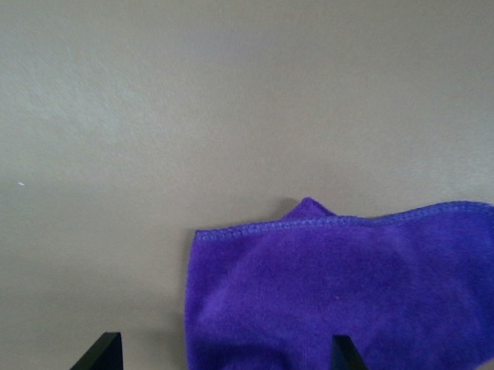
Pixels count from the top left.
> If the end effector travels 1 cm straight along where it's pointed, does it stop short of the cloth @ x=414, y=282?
Yes
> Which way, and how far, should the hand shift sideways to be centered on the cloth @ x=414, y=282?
Right 0.098 m
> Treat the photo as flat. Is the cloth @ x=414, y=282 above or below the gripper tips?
Above
